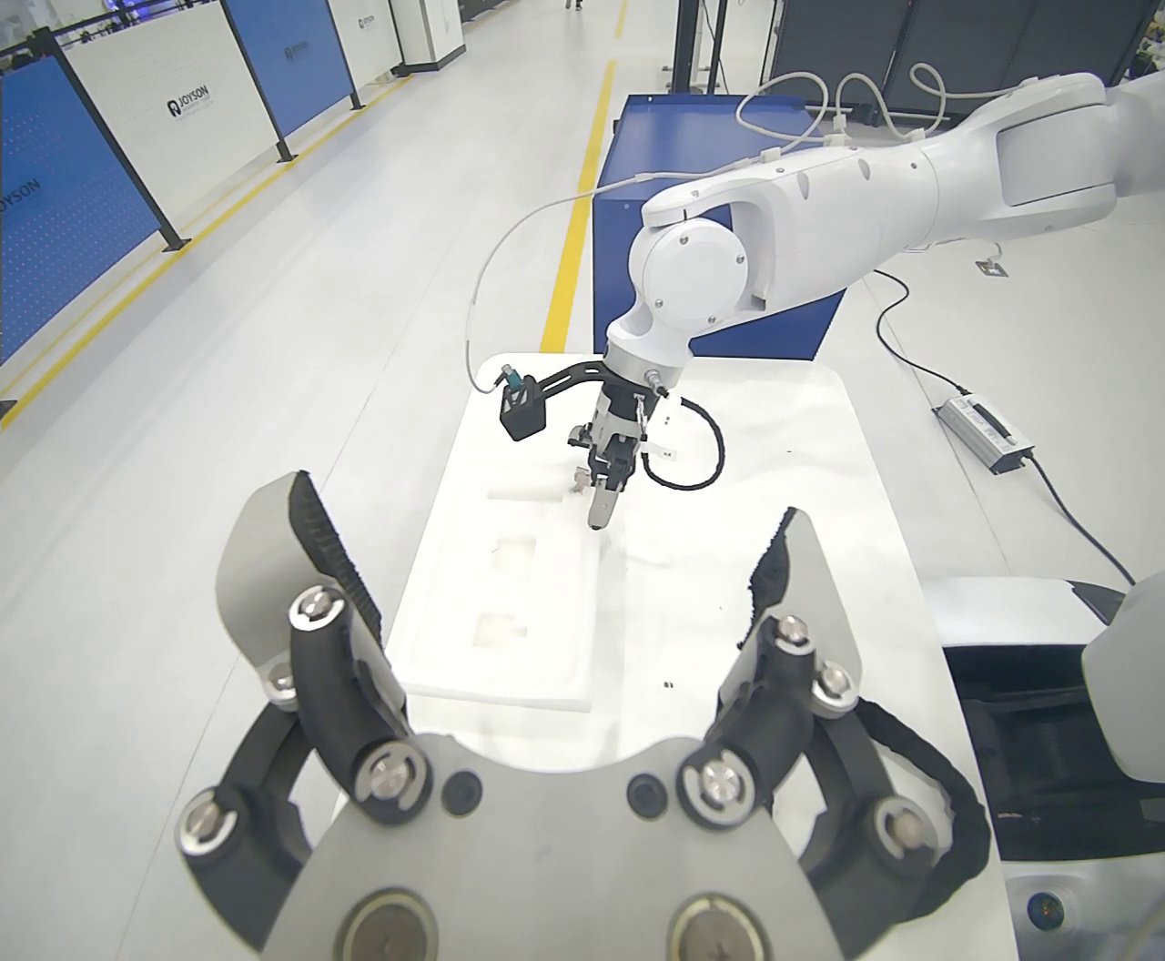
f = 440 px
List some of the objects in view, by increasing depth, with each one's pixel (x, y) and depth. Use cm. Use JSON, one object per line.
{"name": "white foam tray", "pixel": [498, 603], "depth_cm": 46.6}
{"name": "blue barrier panel", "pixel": [654, 133], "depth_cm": 83.6}
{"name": "silver power adapter", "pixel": [991, 437], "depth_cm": 124.8}
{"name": "white barrier panel", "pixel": [177, 91], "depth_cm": 242.2}
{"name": "blue barrier panel", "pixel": [293, 49], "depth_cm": 324.4}
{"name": "white barrier panel", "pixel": [366, 28], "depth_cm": 405.5}

